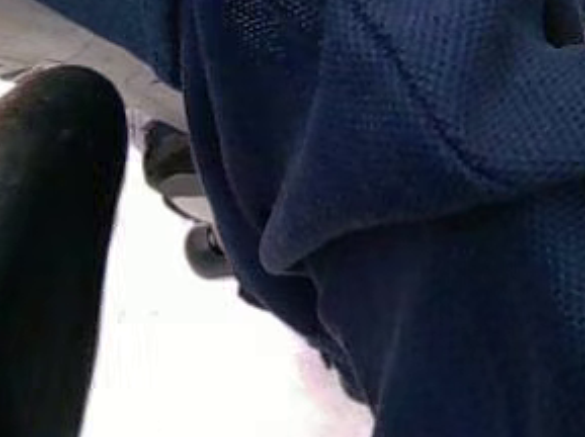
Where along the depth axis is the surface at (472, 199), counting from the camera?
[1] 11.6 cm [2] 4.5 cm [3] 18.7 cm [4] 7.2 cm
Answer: 4
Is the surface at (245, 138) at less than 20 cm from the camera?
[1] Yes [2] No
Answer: 1
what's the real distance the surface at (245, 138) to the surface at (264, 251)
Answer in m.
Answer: 0.017 m
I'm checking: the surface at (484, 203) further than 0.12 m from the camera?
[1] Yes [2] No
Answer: 2
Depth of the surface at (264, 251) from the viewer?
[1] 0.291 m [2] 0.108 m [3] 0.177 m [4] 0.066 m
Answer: 2
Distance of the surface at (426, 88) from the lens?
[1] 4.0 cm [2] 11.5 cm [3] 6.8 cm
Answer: 3
